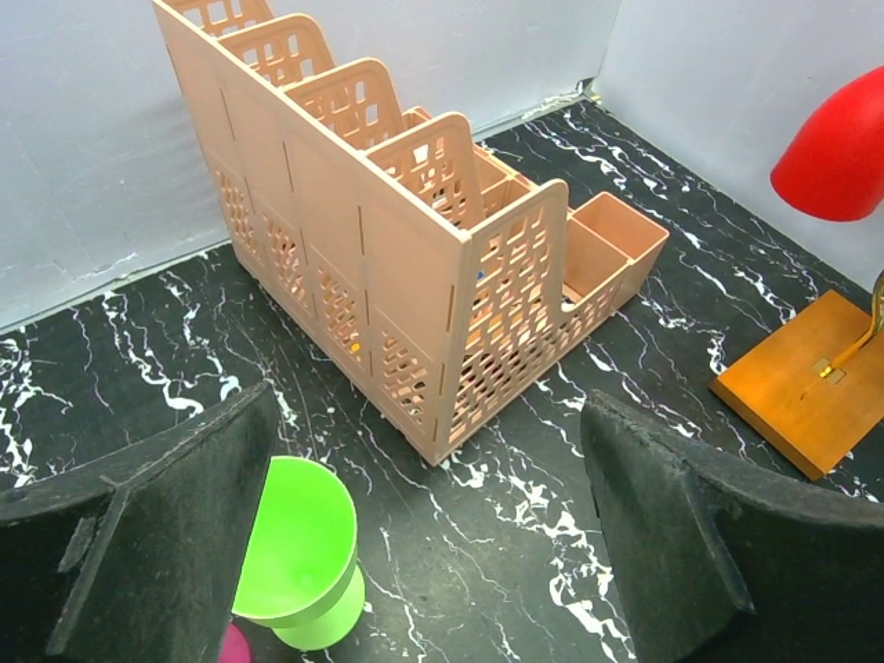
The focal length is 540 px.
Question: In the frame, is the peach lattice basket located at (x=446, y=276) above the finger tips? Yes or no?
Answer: yes

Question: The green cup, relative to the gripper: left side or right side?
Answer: left

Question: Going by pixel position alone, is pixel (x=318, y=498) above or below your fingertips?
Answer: below

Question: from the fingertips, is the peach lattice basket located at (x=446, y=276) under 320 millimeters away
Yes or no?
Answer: yes

